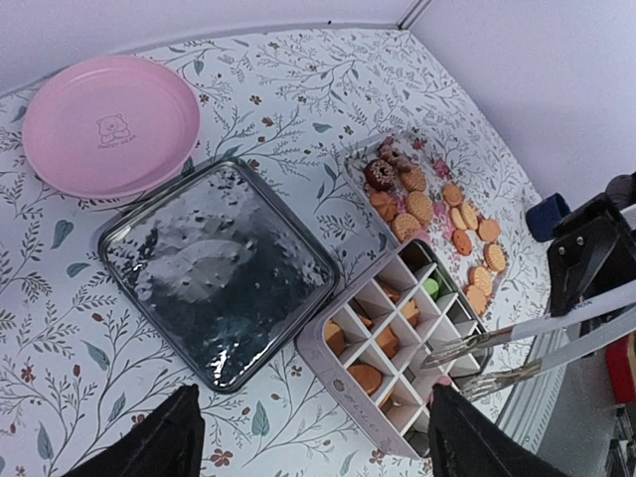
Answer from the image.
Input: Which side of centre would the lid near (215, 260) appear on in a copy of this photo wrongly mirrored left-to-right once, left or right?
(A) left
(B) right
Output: (B) right
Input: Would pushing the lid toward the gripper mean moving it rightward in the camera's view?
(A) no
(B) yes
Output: (B) yes
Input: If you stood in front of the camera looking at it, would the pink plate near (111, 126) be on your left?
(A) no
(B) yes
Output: (A) no
